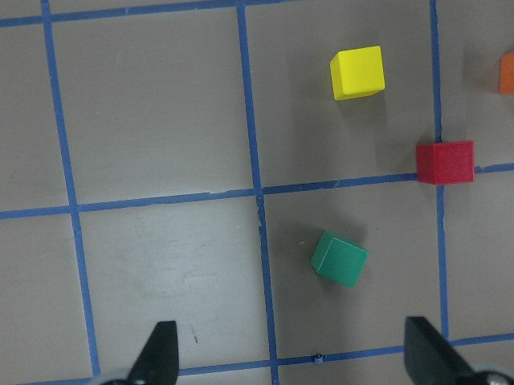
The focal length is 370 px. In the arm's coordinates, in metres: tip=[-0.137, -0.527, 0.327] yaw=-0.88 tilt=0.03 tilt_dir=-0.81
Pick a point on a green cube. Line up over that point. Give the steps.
Green cube: at (338, 261)
Going straight down, the gripper lands at: (261, 211)
Gap right in the image ≈ 0.091 m
Gap up in the image ≈ -0.055 m
Image right, in the arm's axes = (cos(yaw), sin(yaw)) = (cos(-0.88), sin(-0.88)) = (0.637, -0.771)
Image up, in the arm's axes = (-sin(yaw), cos(yaw)) = (0.771, 0.637)
Move = gap right × image right + gap up × image up = 0.091 × (0.637, -0.771) + (-0.055) × (0.771, 0.637) = (0.016, -0.105) m
Target = tip + move = (-0.137, -0.527) + (0.016, -0.105) = (-0.121, -0.632) m
Length of the move = √(0.016² + (-0.105)²) = 0.106 m
Lined up before the move (within 0.02 m)? 0.106 ≥ 0.02, so no
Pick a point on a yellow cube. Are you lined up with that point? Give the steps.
Yellow cube: at (356, 68)
Going straight down, the gripper lands at: (261, 211)
Gap right in the image ≈ 0.111 m
Gap up in the image ≈ 0.173 m
Image right, in the arm's axes = (cos(yaw), sin(yaw)) = (cos(-0.88), sin(-0.88)) = (0.637, -0.771)
Image up, in the arm's axes = (-sin(yaw), cos(yaw)) = (0.771, 0.637)
Move = gap right × image right + gap up × image up = 0.111 × (0.637, -0.771) + 0.173 × (0.771, 0.637) = (0.204, 0.025) m
Target = tip + move = (-0.137, -0.527) + (0.204, 0.025) = (0.067, -0.502) m
Length of the move = √(0.204² + 0.025²) = 0.206 m
Lined up (within 0.02 m)? 0.206 ≥ 0.02, so no
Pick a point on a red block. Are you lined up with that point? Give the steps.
Red block: at (445, 164)
Going straight down, the gripper lands at: (261, 211)
Gap right in the image ≈ 0.219 m
Gap up in the image ≈ 0.061 m
Image right, in the arm's axes = (cos(yaw), sin(yaw)) = (cos(-0.88), sin(-0.88)) = (0.637, -0.771)
Image up, in the arm's axes = (-sin(yaw), cos(yaw)) = (0.771, 0.637)
Move = gap right × image right + gap up × image up = 0.219 × (0.637, -0.771) + 0.061 × (0.771, 0.637) = (0.187, -0.130) m
Target = tip + move = (-0.137, -0.527) + (0.187, -0.130) = (0.050, -0.657) m
Length of the move = √(0.187² + (-0.130)²) = 0.228 m
Lined up (within 0.02 m)? 0.228 ≥ 0.02, so no
